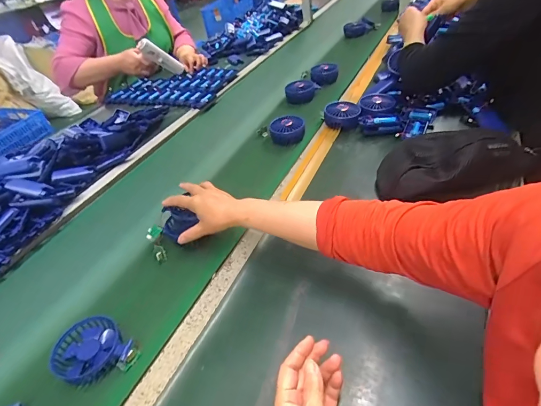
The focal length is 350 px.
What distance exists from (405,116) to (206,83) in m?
0.620

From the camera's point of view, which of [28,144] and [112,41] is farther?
[28,144]

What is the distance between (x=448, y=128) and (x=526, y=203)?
0.647m

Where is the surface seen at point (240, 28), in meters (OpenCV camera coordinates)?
(-0.120, -0.701, 1.397)

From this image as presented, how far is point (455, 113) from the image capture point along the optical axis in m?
0.845

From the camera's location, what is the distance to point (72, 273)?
2.315 ft

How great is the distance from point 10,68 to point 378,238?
2737 mm

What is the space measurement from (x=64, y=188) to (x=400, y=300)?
72.4cm

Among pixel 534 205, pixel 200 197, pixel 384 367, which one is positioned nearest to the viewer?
pixel 534 205

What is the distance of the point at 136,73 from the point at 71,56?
197 millimetres

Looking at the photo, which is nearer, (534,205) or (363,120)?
(534,205)

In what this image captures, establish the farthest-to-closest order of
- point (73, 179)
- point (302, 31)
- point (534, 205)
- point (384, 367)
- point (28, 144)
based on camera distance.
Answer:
1. point (28, 144)
2. point (302, 31)
3. point (73, 179)
4. point (384, 367)
5. point (534, 205)

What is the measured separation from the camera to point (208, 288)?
21.74 inches

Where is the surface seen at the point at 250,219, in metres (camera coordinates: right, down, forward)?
(-0.030, 0.025, 0.537)

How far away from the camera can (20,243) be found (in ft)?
2.159

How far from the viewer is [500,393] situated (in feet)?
0.987

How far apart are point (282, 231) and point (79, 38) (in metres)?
1.022

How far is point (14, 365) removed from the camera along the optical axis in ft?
2.045

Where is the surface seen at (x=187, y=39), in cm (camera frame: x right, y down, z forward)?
(-32.6, -63.8, 136.3)

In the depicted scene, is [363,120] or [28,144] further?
[28,144]

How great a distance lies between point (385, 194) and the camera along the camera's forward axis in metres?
0.682

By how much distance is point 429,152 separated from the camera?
0.655 metres

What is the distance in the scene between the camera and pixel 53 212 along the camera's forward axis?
2.391ft
